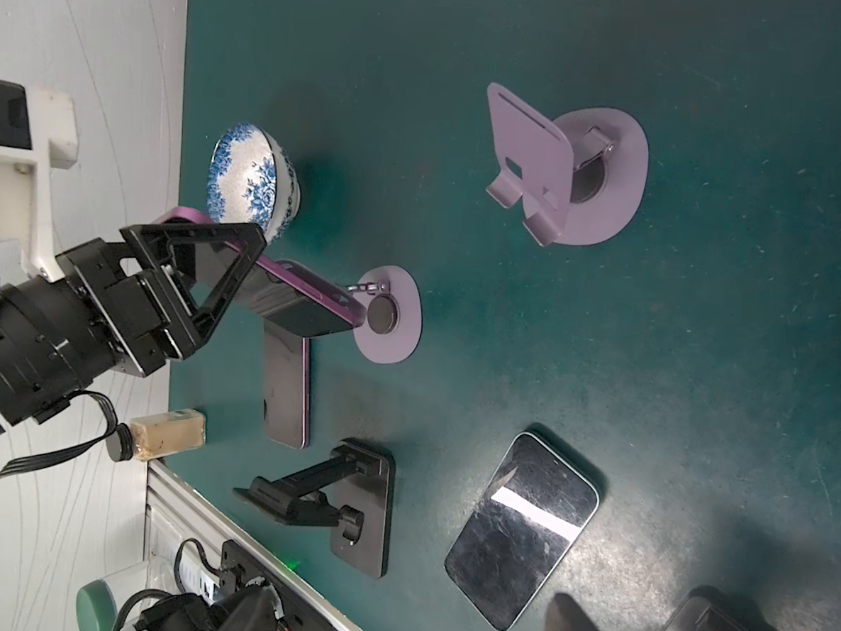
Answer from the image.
**Question:** Suppose a robot must pull the phone at <292, 297>, not push it, so it ends up further off-centre in the image. Which side of the phone at <292, 297> should the gripper hold, right or left?
Options: left | right
**Answer:** left

**Question:** Is the phone at <292, 297> in the direction the gripper goes when it moves right in the camera image?
Options: no | yes
**Answer:** no

